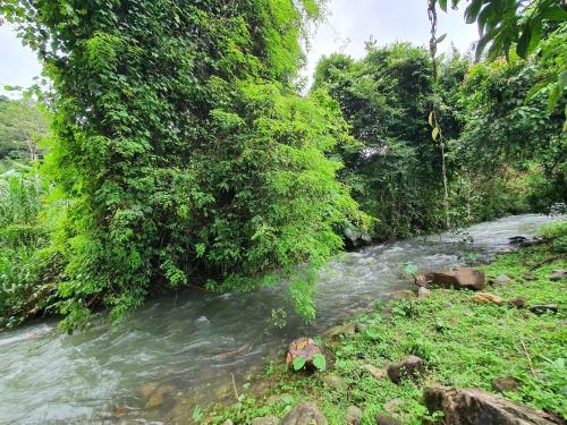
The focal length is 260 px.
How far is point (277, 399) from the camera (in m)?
2.295
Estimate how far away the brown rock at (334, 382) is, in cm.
235.2
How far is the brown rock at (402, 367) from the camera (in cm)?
221.6
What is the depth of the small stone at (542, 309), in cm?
285.5
